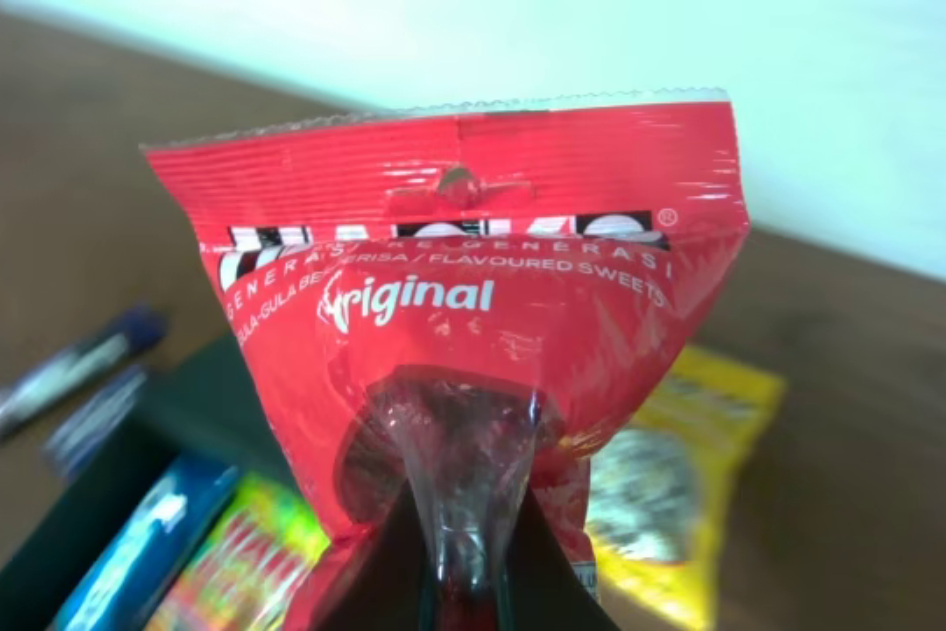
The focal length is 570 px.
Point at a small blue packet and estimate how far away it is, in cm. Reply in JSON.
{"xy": [120, 589], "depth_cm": 31.4}
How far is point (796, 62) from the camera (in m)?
0.39
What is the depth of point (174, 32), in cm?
67.3
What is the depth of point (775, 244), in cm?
45.3
